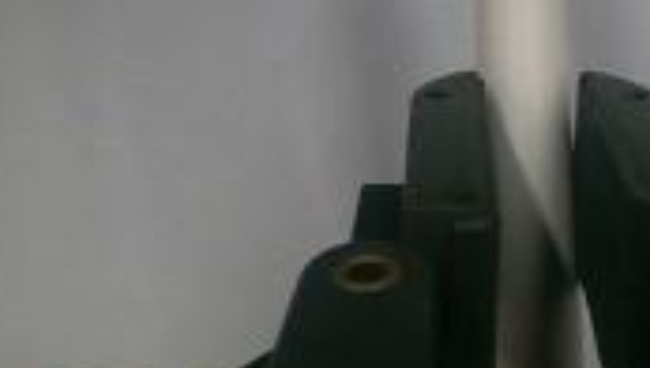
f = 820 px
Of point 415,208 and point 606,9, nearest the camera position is point 415,208.
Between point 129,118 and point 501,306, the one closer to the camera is point 501,306.
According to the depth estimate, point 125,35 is 18 cm from the camera.
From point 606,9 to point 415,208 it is 11 cm.
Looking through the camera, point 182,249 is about 16 cm away.
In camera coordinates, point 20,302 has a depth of 16 cm.
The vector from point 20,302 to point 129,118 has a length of 4 cm.
